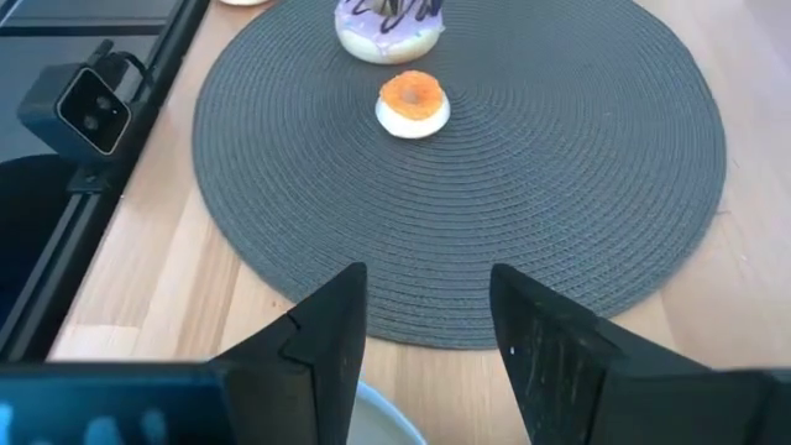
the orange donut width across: 1.4 inches
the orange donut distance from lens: 10.2 inches
